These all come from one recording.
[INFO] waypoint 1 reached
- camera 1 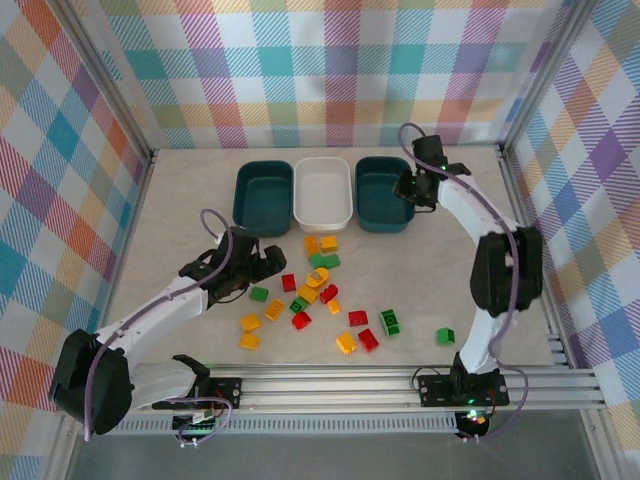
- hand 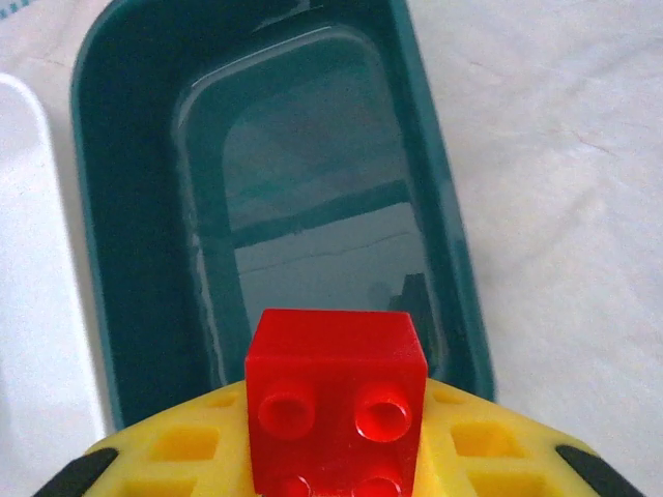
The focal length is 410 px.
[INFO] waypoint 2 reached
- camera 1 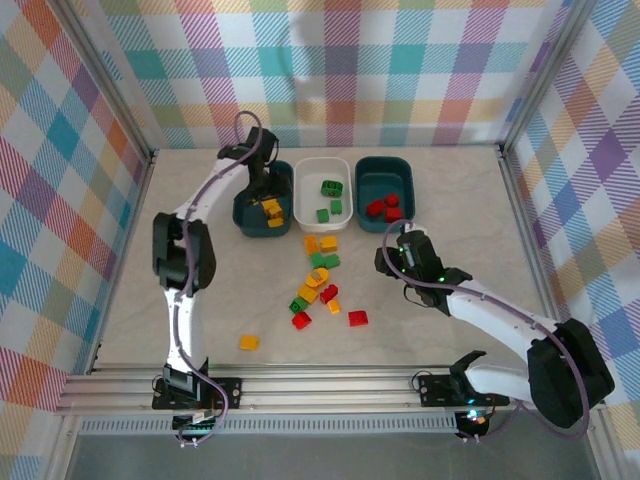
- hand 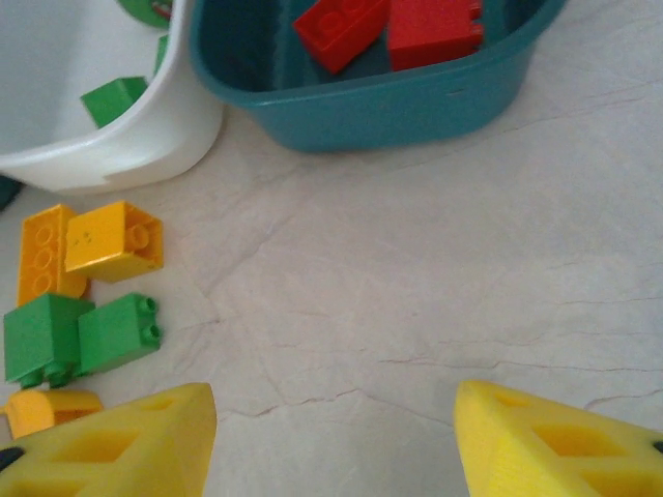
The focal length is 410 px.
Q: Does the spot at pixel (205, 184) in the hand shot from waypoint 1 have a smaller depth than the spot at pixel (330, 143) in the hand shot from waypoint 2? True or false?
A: false
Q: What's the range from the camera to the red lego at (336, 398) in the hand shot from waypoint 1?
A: 0.067 m
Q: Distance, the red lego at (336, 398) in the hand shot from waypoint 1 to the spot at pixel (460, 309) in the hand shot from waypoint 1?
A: 0.091 m
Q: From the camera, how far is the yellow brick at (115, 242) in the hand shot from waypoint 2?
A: 0.212 m
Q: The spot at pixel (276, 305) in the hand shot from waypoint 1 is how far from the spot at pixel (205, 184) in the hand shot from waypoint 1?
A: 0.085 m
